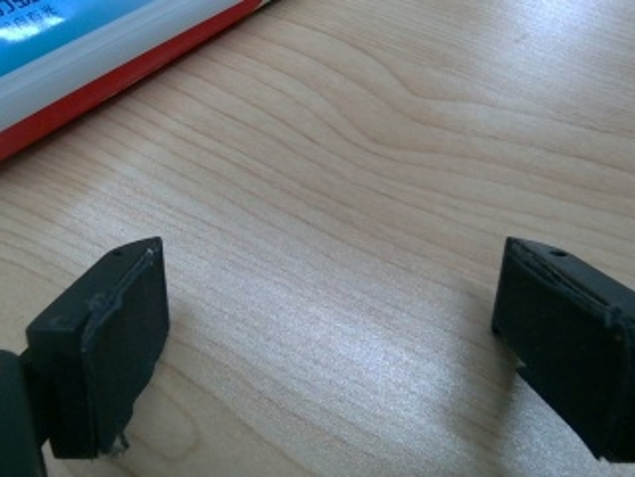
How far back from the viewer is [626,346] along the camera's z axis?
0.063 meters

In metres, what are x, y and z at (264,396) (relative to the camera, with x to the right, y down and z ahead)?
(-0.012, 0.035, 0.096)

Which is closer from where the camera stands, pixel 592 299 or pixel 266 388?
pixel 592 299

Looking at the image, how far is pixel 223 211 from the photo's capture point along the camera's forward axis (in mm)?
119

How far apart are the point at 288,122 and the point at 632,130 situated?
0.107 m

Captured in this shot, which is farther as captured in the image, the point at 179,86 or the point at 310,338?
the point at 179,86

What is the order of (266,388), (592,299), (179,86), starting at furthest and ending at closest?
(179,86) > (266,388) > (592,299)

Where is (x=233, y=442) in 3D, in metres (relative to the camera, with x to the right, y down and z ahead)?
(-0.018, 0.044, 0.091)

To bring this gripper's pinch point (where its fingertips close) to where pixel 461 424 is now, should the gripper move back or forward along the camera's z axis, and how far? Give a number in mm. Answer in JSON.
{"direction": "back", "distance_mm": 17}

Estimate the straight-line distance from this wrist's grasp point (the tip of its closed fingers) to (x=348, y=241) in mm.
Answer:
9

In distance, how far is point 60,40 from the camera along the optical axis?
110mm

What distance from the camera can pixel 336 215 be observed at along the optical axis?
11.9cm

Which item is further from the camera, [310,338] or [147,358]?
[310,338]

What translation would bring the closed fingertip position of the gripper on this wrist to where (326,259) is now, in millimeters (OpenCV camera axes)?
(0, -1, 0)

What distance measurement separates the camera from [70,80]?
11.5 centimetres

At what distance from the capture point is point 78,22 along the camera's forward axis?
0.113 metres

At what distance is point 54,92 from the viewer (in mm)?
113

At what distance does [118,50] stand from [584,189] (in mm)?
140

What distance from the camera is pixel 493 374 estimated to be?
3.98 inches

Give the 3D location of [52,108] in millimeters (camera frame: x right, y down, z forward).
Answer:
(-74, -36, 115)

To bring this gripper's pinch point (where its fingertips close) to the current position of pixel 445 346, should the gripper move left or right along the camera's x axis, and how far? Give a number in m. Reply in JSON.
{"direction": "right", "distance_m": 0.028}

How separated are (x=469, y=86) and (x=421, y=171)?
0.134 ft

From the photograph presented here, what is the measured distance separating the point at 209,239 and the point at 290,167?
0.105 ft

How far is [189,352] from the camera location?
0.327 feet

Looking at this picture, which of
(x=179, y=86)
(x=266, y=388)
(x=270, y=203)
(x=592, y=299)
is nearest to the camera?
(x=592, y=299)

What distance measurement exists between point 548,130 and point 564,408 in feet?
0.305

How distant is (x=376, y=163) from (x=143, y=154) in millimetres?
69
